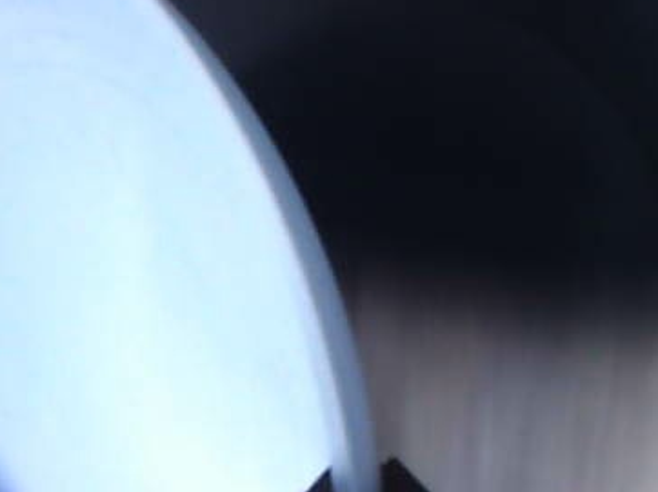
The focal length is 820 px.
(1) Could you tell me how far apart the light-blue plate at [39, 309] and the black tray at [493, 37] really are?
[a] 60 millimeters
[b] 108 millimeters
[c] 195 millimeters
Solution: b
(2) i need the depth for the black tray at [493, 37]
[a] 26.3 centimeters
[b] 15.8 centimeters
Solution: b
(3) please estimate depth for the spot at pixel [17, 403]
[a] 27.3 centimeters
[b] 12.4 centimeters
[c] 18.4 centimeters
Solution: c
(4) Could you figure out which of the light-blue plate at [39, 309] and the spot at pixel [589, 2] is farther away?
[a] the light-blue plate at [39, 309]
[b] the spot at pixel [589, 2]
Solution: a
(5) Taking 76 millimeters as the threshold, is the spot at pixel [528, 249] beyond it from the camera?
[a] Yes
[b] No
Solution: a
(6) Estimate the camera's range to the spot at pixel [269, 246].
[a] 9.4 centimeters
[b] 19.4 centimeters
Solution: a
